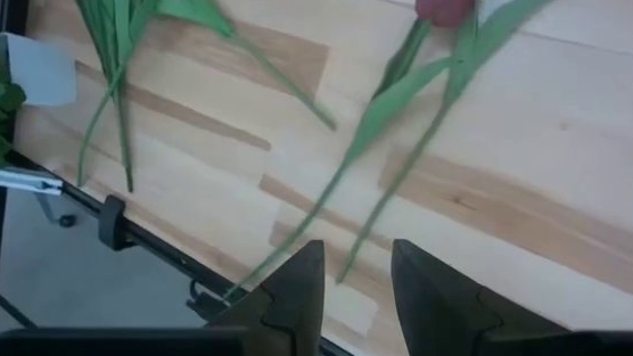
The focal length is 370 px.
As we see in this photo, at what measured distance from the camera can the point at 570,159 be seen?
23.3 cm

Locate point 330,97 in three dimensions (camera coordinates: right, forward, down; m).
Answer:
(0.012, 0.299, -0.065)

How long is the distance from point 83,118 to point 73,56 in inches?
2.82

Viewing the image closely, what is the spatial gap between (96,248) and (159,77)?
172.4cm

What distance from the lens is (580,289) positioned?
235mm

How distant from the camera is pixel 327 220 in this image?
1.013ft

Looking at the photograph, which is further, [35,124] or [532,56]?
[35,124]

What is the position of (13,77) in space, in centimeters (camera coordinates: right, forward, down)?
(-29.3, 36.2, -9.6)

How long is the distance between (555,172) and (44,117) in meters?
0.54

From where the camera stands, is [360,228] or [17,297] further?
[17,297]

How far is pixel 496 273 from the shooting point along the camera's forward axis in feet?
0.84

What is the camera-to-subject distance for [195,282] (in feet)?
1.23

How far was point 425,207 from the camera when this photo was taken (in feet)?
0.90

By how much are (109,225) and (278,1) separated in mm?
300

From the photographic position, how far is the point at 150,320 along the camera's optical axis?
1.66 metres

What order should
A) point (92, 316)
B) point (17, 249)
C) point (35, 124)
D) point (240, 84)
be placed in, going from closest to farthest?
point (240, 84)
point (35, 124)
point (92, 316)
point (17, 249)

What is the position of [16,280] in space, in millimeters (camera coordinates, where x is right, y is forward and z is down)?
(-1702, 2093, 582)

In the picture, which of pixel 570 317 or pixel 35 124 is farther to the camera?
pixel 35 124

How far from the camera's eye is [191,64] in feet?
1.17

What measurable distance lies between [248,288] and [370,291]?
121 mm

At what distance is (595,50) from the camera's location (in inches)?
8.80

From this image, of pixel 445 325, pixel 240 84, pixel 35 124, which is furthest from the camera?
pixel 35 124

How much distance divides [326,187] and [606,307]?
209mm
